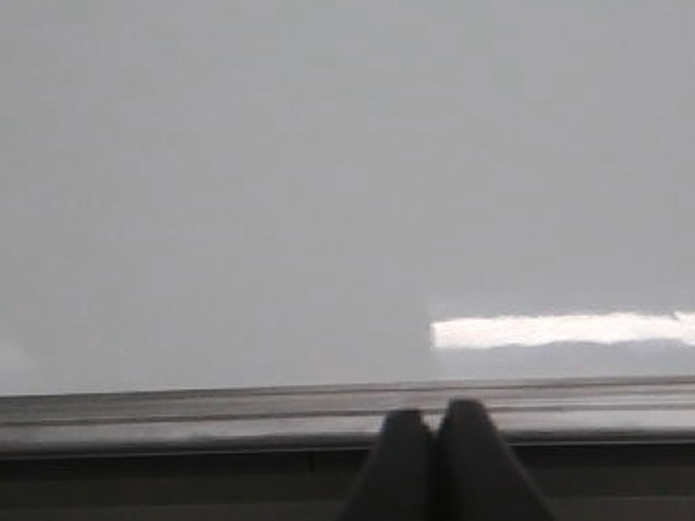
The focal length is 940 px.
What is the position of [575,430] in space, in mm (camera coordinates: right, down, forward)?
(75, 56, 309)

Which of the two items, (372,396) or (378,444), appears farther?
(372,396)

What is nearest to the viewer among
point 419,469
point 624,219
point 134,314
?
point 419,469

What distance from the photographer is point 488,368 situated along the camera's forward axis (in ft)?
1.055

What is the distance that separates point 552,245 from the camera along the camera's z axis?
321mm

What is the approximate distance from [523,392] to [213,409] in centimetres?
10.7

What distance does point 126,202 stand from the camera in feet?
1.167

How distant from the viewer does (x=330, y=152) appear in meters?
0.341

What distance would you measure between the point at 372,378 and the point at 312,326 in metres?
0.028

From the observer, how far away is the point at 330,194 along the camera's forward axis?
0.339m

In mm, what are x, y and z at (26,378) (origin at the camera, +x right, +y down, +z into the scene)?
(-114, 42, 356)

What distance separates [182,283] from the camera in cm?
34.8

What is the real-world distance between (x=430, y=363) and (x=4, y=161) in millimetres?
176

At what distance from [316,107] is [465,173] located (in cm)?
6.0

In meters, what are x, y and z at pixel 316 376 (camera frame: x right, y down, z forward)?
(-0.010, 0.040, 0.334)

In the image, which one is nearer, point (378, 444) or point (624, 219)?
point (378, 444)

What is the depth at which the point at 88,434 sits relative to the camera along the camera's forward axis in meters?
0.342

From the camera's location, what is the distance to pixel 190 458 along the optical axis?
347mm

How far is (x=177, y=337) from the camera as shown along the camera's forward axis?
1.135ft

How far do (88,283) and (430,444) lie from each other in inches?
10.77

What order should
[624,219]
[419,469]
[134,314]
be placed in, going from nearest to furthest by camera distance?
1. [419,469]
2. [624,219]
3. [134,314]

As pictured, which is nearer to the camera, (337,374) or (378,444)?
(378,444)

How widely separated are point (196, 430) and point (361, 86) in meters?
0.133
